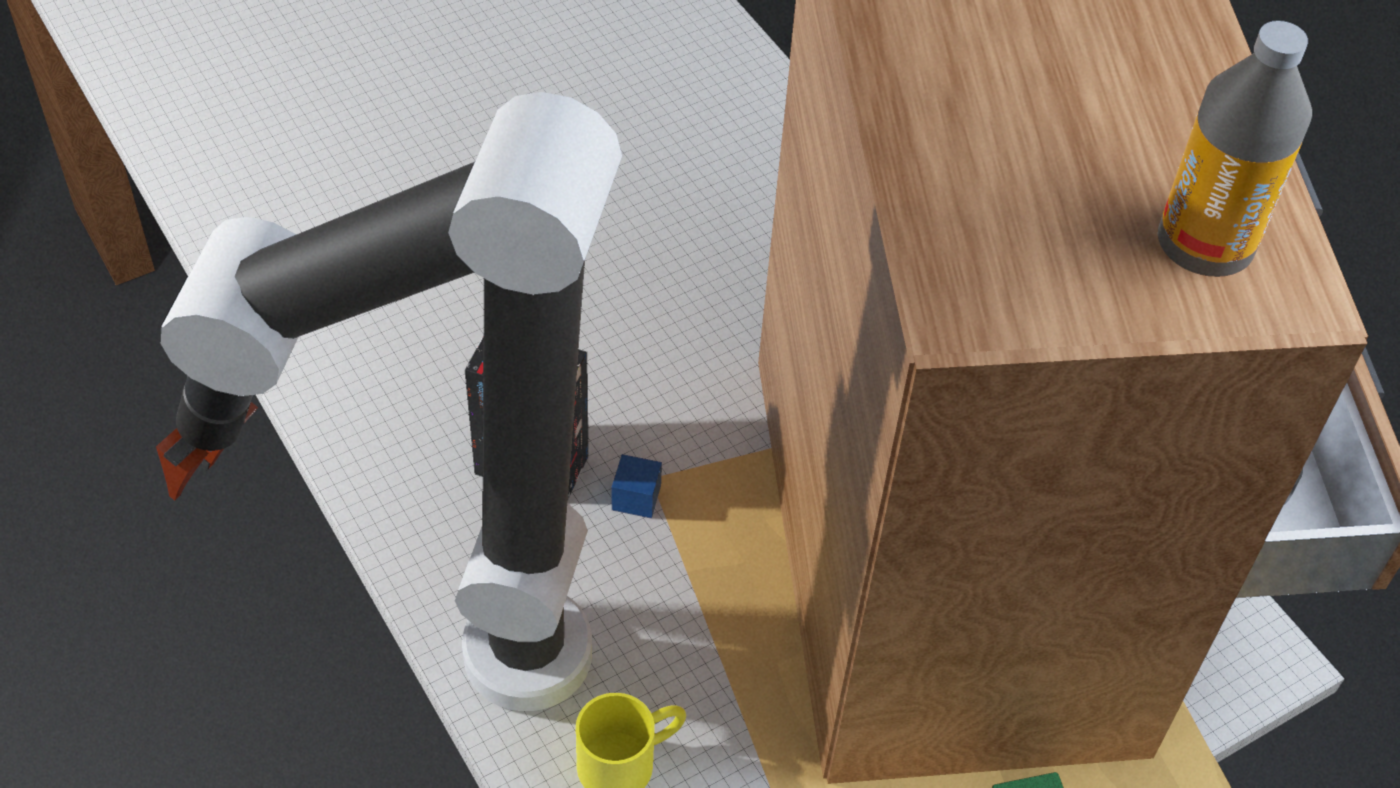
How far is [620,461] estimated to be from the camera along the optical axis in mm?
1886

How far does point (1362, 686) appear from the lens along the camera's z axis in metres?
2.85

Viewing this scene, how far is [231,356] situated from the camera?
140.4 cm

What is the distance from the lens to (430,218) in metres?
1.28

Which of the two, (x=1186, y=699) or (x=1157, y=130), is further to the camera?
(x=1186, y=699)

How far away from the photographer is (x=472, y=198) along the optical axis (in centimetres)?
122.1

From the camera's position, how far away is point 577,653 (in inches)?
69.23

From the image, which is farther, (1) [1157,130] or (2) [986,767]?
(2) [986,767]

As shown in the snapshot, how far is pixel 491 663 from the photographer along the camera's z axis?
5.736 ft

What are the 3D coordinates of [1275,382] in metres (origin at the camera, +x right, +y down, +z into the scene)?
(0.398, -0.008, 1.289)

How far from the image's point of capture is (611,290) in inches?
81.90

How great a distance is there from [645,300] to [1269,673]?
0.77 m

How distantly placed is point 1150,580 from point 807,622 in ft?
1.27

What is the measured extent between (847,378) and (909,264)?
0.665 feet

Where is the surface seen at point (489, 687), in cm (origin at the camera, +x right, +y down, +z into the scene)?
(-19.6, 27.3, 173.7)

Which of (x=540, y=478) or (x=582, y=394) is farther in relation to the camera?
(x=582, y=394)

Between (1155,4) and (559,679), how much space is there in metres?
0.80
